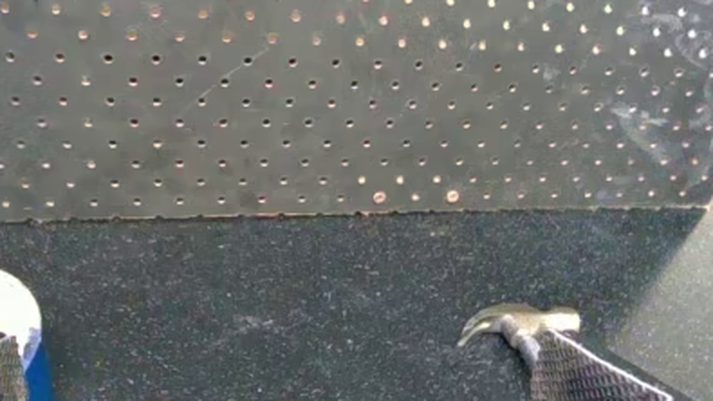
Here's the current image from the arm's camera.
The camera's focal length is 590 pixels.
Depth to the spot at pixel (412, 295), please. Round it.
34 cm or so.
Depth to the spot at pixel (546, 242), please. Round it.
40 cm or so.
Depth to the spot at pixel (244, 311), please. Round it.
31 cm or so.
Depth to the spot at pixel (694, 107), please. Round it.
41 cm or so.
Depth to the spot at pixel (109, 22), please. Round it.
29 cm or so.
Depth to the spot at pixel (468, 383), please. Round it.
30 cm or so.
